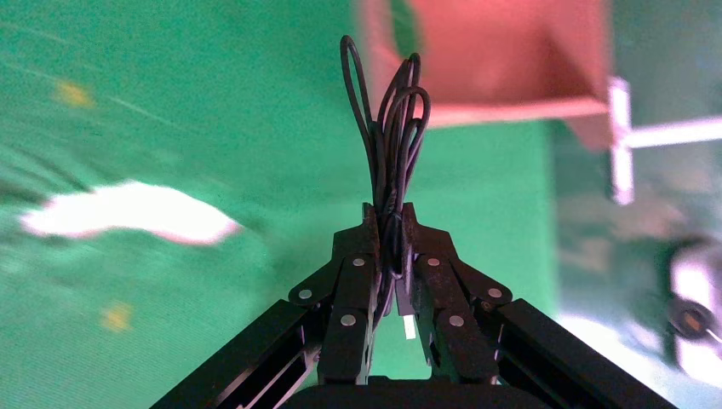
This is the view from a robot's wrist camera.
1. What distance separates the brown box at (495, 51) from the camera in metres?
0.294
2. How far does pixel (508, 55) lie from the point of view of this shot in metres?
0.299
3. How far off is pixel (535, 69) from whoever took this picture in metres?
0.310
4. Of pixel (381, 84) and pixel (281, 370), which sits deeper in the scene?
pixel (381, 84)
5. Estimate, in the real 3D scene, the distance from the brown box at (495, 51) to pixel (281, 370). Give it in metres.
0.291
